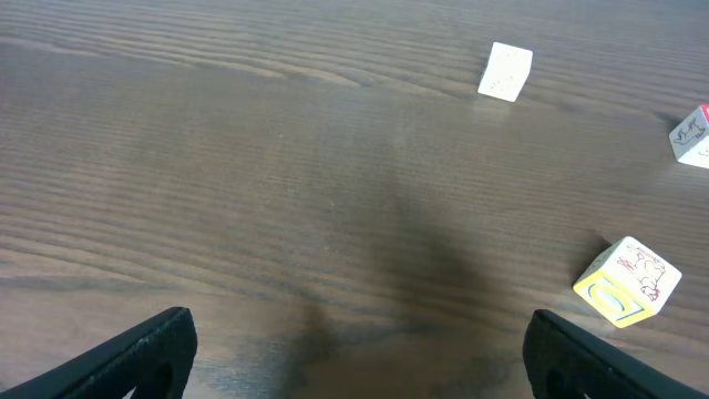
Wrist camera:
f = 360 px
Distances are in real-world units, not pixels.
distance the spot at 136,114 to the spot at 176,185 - 8 centimetres
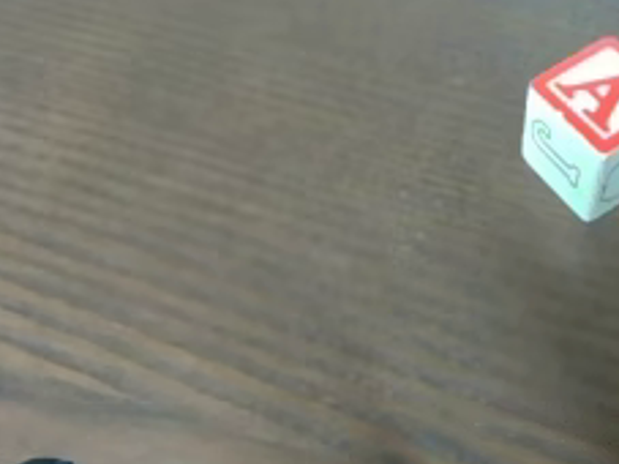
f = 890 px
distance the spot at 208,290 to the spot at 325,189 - 4 centimetres
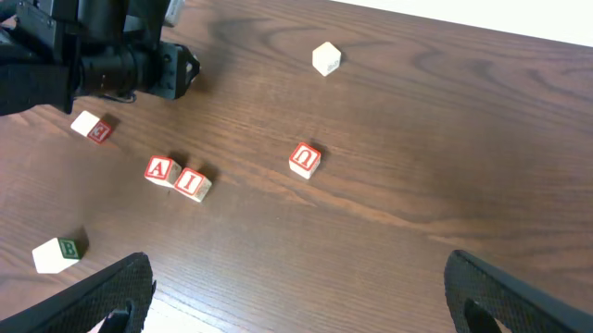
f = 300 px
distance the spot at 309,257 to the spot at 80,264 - 29 centimetres
